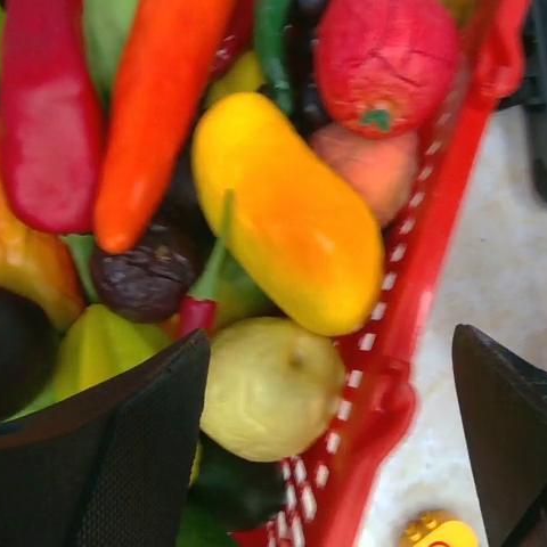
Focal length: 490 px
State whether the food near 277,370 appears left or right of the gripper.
Left.

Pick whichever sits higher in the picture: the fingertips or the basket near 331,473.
The fingertips are higher in the picture.

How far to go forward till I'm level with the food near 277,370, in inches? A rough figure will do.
~1 inch.

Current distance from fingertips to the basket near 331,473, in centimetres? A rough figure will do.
~8 centimetres.

